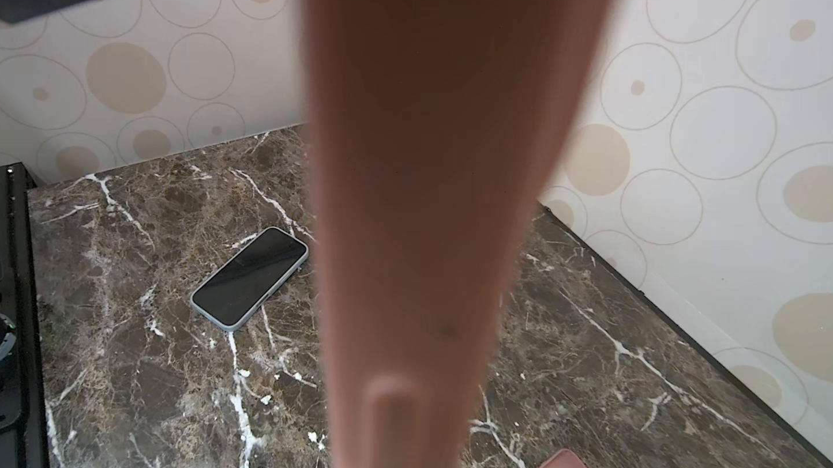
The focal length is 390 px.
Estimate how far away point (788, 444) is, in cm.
45.0
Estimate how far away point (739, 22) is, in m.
0.422
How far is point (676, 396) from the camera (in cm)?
47.3
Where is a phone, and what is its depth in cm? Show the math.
Position in the image: (239, 286)
Endpoints: (208, 318), (289, 234)
Apparent span = sqrt((289 - 208)**2 + (318 - 234)**2) = 117 px
Actual span ~ 15.0 cm
Distance from the camera = focal length * actual span / apparent span = 390 * 15.0 / 117 = 50.0 cm
